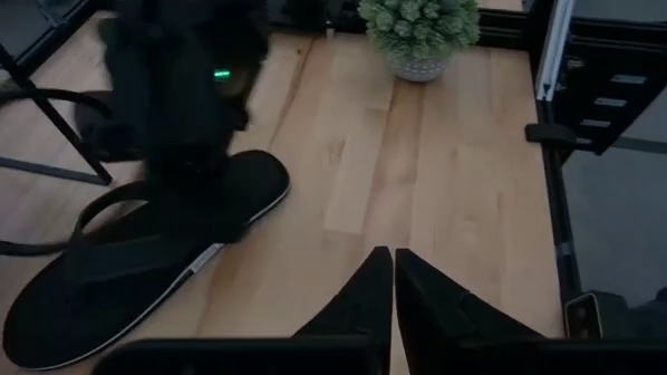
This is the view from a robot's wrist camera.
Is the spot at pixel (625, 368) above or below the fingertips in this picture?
Below.
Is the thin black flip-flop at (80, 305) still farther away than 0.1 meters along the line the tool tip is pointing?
Yes.
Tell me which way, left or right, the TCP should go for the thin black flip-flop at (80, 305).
Left.
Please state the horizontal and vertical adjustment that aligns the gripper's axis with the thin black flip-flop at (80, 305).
Left by 0.268 meters, down by 0.145 meters.
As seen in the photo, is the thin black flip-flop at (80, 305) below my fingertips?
Yes.
